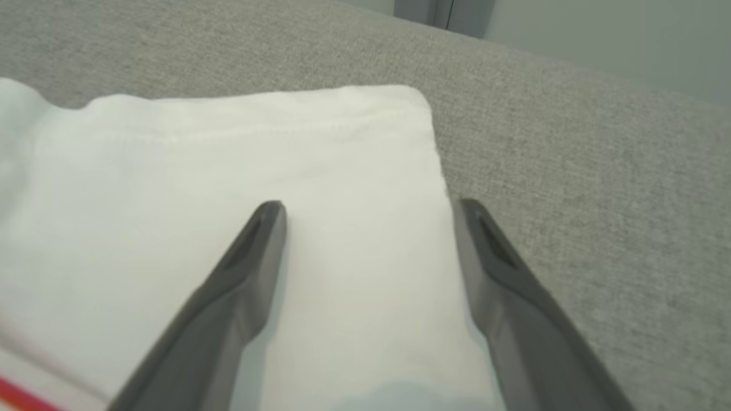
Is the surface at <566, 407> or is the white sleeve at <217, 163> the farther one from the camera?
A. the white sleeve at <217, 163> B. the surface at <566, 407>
A
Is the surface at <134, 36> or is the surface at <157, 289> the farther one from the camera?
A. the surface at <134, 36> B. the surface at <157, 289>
A
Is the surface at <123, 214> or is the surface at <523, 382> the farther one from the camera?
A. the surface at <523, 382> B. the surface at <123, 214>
B
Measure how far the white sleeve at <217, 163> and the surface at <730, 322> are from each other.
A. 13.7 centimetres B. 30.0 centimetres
A
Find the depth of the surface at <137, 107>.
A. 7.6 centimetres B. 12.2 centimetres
B
